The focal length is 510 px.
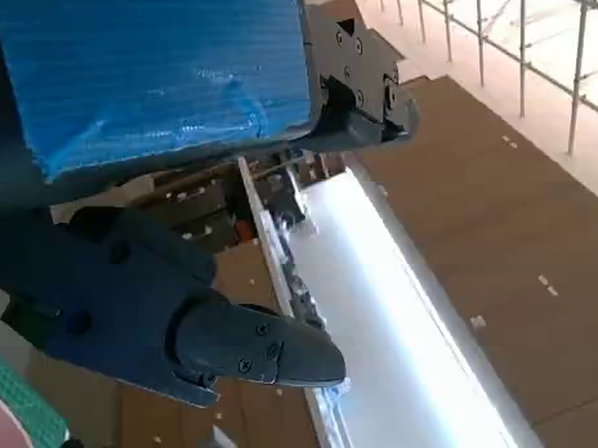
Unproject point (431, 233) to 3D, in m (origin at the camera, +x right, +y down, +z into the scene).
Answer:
(0.643, 0.048, 2.431)

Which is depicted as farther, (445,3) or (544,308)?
(445,3)

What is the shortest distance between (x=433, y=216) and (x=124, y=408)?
5.481 feet

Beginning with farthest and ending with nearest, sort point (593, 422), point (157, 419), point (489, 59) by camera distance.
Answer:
point (489, 59) > point (157, 419) > point (593, 422)

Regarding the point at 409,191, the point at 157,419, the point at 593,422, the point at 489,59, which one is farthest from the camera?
the point at 489,59

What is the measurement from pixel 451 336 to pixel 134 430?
136.1cm

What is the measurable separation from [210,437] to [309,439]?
58.2 cm

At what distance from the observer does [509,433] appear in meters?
1.781

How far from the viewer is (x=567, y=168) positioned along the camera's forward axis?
2718mm

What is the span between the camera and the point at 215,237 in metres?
3.017

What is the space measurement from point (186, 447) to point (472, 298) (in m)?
1.302

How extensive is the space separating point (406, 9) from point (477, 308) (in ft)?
10.716

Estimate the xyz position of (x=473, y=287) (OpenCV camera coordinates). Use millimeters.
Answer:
(752, 275, 2142)

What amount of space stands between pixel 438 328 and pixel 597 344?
0.623 m

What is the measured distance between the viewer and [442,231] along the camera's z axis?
2.420 m

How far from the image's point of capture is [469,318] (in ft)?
6.696

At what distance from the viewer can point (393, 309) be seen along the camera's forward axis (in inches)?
97.53

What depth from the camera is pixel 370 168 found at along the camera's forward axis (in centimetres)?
291.4

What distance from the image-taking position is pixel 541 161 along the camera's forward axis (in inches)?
99.82

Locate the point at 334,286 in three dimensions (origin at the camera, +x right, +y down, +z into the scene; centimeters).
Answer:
(19.3, 33.5, 270.5)

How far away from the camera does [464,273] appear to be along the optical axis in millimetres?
2210

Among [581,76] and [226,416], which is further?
[581,76]
